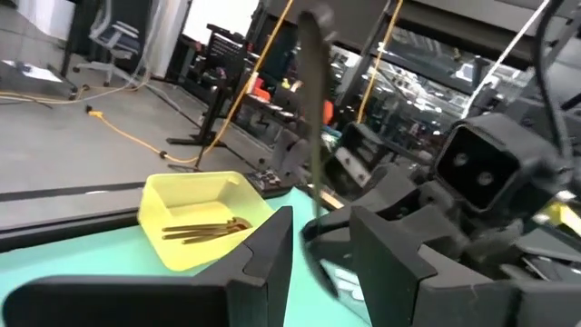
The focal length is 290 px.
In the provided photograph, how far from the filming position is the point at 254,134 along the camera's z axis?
4.298 metres

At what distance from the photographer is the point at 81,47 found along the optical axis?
10.935ft

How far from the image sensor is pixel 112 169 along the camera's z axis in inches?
80.09

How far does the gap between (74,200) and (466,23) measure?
354.2cm

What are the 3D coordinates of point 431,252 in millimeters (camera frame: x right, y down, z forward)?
(33, 20, 69)

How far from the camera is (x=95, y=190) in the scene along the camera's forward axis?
1.768 meters

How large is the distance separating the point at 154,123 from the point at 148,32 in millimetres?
1519

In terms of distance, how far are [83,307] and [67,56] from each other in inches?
145.71

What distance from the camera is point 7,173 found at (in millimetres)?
1568

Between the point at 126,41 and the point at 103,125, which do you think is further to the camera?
the point at 126,41

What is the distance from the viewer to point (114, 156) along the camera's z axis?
2194 millimetres

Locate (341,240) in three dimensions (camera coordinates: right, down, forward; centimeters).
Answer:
(2.4, 3.6, 14.3)

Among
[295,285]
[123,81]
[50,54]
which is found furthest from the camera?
[123,81]

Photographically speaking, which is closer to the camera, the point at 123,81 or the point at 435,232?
the point at 435,232

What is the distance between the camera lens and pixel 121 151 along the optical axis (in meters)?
2.301

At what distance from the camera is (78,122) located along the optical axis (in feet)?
7.885

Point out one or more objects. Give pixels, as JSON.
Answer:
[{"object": "dark spoon", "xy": [313, 135]}]

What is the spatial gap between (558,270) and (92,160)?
2501 millimetres
